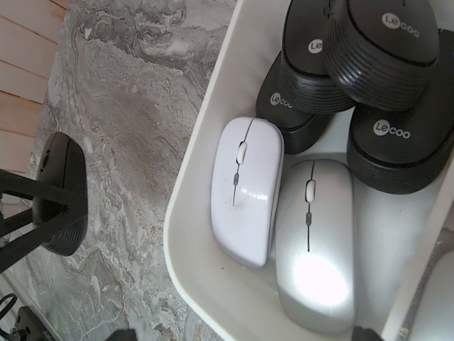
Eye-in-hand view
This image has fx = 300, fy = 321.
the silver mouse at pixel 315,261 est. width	55 mm
